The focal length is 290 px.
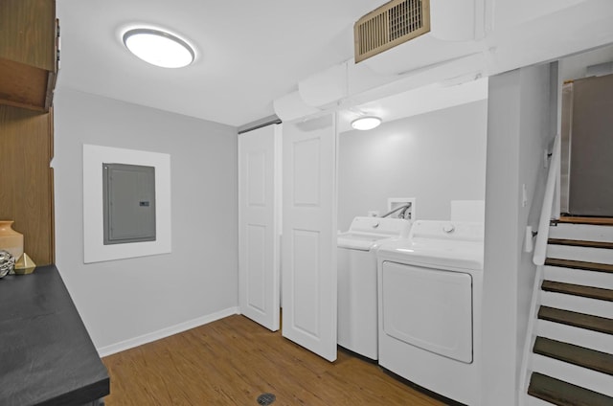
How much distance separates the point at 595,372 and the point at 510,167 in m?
1.30

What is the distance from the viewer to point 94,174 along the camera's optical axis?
2402mm

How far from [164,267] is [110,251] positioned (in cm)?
50

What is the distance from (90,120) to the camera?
2396 mm

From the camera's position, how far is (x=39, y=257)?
1374mm

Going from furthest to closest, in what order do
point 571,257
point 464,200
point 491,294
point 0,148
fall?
point 464,200 > point 571,257 > point 491,294 > point 0,148

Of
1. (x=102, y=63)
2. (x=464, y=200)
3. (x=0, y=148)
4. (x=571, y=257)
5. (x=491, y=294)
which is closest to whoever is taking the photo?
(x=0, y=148)

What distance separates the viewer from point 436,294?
6.23 feet

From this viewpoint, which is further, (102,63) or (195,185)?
(195,185)

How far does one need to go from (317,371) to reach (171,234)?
1867 millimetres

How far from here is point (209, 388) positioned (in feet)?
6.73

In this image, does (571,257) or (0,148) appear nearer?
(0,148)

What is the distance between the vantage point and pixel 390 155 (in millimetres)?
3395

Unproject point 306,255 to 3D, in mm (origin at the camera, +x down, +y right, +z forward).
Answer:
(465, 4, 2547)

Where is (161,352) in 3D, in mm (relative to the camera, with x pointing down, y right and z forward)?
(1319, -1277, 2516)

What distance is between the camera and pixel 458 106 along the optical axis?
283 centimetres

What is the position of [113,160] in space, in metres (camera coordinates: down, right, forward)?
(-0.37, -1.69, 2.50)

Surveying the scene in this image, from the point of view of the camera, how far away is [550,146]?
2490 millimetres

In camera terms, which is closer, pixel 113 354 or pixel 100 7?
pixel 100 7

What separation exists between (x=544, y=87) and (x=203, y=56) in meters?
2.61

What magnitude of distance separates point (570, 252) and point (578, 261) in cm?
9

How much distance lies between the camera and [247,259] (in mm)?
3250

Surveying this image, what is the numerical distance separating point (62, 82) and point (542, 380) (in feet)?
12.9
